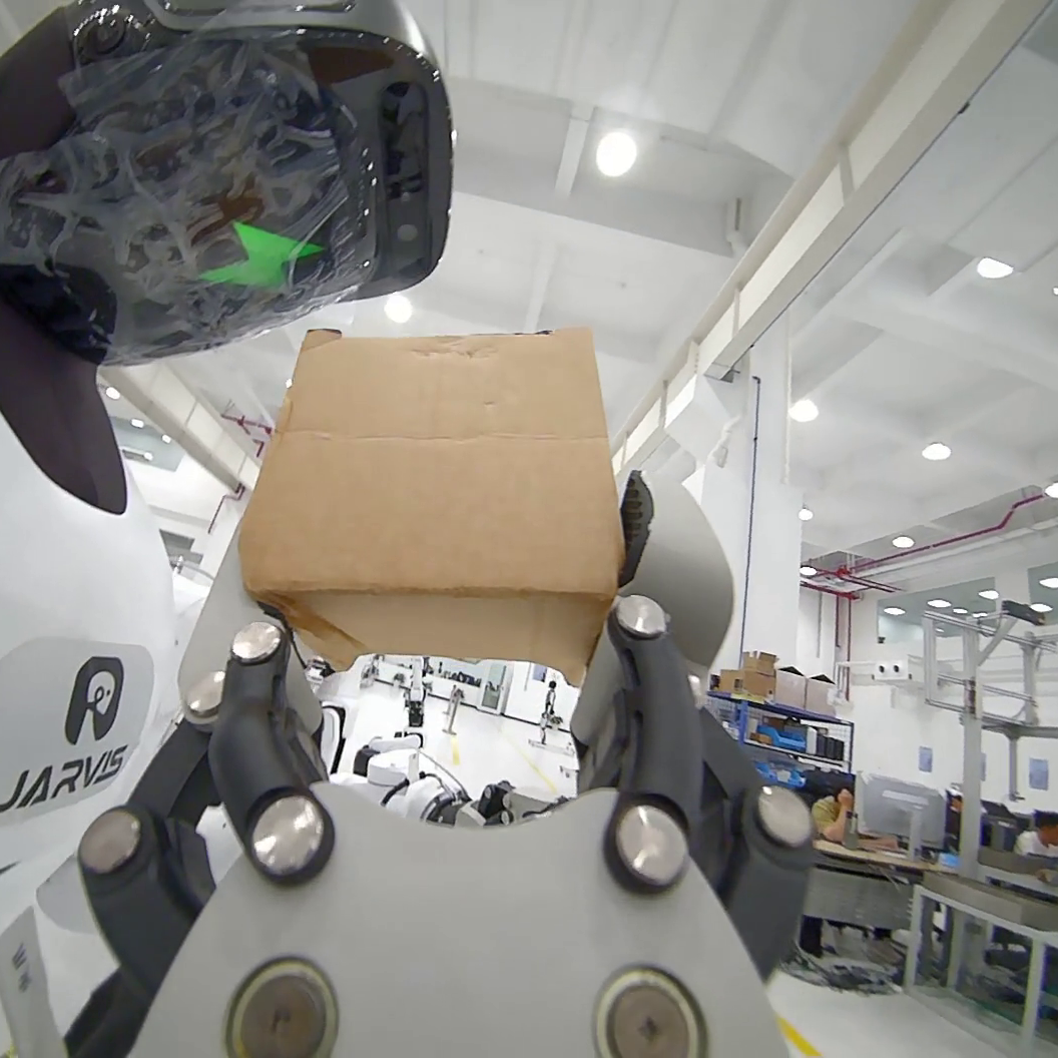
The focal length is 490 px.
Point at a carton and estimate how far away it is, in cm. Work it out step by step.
Location: (434, 501)
Endpoints: (248, 506), (617, 506)
Apparent size = 617 - 248 = 369 px
True size ≈ 7.9 cm
Distance from the camera = focal length · true size / apparent size = 490 · 7.9 / 369 = 10.5 cm
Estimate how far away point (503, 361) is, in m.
0.123
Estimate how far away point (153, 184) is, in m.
0.187
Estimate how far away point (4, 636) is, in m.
0.151
